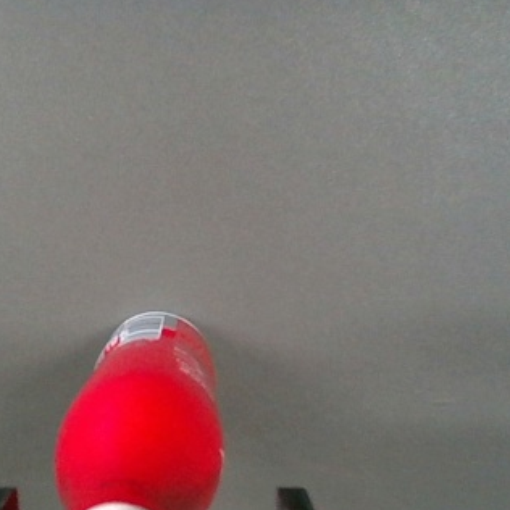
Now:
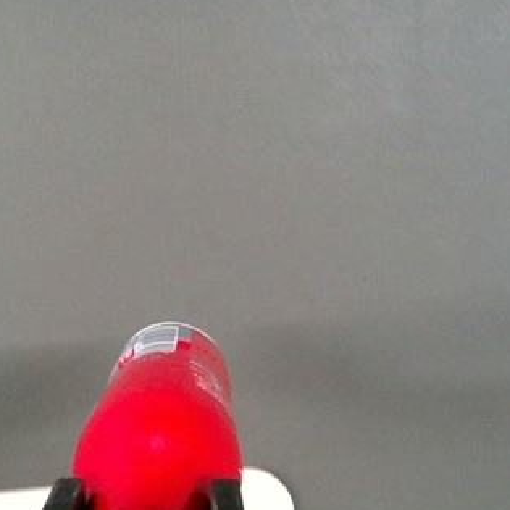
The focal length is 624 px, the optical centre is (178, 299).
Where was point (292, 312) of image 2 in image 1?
[383, 478]
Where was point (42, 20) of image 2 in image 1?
[37, 47]
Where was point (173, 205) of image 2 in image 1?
[216, 320]
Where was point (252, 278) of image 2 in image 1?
[326, 427]
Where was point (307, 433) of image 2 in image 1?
out of view
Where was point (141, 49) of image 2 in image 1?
[179, 93]
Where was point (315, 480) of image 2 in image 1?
out of view
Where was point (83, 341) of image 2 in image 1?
hidden
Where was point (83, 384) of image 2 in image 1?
out of view
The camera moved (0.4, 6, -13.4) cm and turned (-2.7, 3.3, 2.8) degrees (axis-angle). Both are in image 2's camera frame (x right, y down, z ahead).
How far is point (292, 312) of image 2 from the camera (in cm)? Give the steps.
In image 1: (383, 478)
Lens distortion: small
Corrected for the turn = (383, 478) rotated by (2.7, -3.3, -2.8) degrees = (349, 435)
Parallax in y = 435 - 312 = 123 px
Pixels from centre = 435 - 299 = 136 px
Depth = (focal length * move down - pixels from centre * move ahead) / parallax = (624 * 6 - 136 * (-13.4)) / 123 = (3744 - (-1822.4)) / 123 = 5566.4 / 123 = 45.3 cm
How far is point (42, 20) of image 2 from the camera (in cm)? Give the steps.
In image 1: (37, 47)
Lens distortion: small
Corrected for the turn = (37, 47) rotated by (2.7, -3.3, -2.8) degrees = (-18, 16)
Parallax in x = -18 - 42 = -60 px
Pixels from centre = -18 - 178 = -196 px
Depth = (focal length * move right - pixels from centre * move ahead) / parallax = (624 * 0.4 - (-196) * (-13.4)) / (-60) = (249.6 - 2626.4) / (-60) = -2376.8 / (-60) = 39.6 cm
